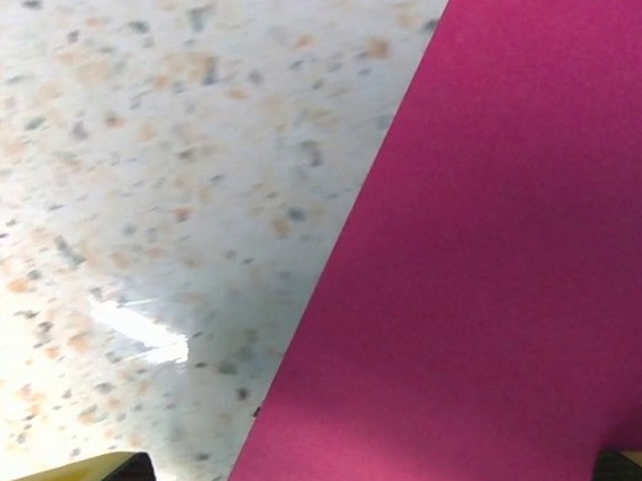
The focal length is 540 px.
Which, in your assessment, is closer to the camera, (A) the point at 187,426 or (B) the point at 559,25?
(B) the point at 559,25

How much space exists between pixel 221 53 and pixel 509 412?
0.255ft

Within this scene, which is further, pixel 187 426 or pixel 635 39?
pixel 187 426

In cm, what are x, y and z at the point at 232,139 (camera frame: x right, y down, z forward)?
(-1.5, -1.7, 9.5)

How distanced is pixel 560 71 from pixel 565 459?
6.4cm

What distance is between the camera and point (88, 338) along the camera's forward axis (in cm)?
10.8

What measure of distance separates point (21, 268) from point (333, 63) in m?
0.07

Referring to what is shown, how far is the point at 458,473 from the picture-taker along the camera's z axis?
93mm

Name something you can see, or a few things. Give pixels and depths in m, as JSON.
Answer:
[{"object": "paper", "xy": [573, 286], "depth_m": 0.083}]

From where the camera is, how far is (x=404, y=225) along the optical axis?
0.09 metres

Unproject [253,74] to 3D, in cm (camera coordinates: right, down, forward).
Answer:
(-1.1, -2.7, 9.3)

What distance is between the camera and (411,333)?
3.59 inches

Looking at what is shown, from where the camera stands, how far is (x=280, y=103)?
0.303 feet

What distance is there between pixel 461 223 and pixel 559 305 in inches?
0.82

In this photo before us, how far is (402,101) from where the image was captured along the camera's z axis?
0.286 ft

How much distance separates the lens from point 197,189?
0.10 meters

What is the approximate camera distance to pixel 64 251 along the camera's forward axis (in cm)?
10.7
